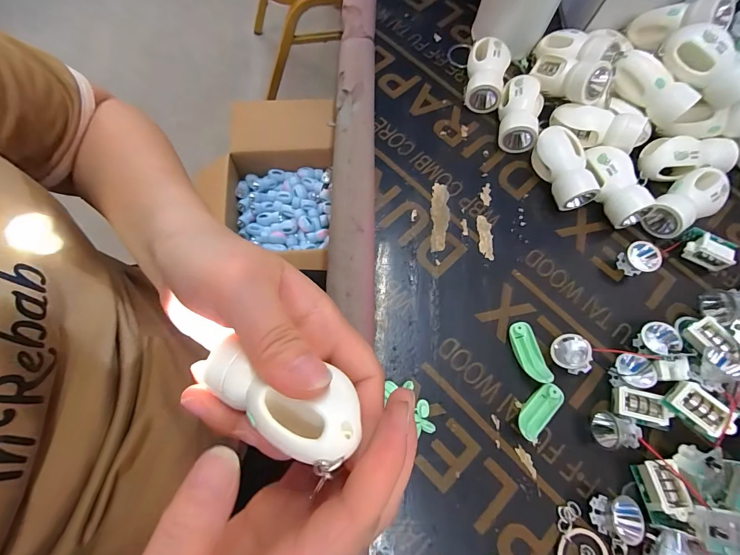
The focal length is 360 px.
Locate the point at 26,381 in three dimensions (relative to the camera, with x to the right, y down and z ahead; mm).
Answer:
(-193, 58, 204)

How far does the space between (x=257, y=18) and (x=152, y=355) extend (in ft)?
4.76

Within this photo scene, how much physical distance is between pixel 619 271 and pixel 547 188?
3.29 inches

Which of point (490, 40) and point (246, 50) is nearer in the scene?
point (490, 40)

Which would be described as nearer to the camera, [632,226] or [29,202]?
[29,202]

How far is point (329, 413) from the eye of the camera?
0.421ft

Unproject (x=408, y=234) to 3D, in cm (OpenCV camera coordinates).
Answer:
(2.9, -3.3, 27.8)

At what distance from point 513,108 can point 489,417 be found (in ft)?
0.79

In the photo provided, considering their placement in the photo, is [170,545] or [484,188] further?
[484,188]

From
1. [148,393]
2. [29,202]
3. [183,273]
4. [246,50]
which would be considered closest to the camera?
[183,273]

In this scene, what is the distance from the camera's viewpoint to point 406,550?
0.21 meters

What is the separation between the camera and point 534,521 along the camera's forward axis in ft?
0.71

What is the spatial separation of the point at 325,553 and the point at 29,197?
254mm

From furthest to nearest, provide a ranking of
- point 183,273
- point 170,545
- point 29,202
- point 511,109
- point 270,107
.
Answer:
point 270,107 > point 511,109 > point 29,202 > point 183,273 > point 170,545

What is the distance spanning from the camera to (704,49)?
259mm

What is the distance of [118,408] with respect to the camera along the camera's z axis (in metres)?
0.26

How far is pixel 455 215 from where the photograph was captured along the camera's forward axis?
28.6 centimetres

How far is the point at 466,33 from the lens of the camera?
0.35m

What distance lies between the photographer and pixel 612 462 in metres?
0.23

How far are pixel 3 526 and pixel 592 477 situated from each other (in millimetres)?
336

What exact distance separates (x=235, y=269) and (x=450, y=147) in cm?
23.7

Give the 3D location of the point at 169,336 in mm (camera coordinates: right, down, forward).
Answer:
(-162, 48, 294)

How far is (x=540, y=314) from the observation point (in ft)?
0.86
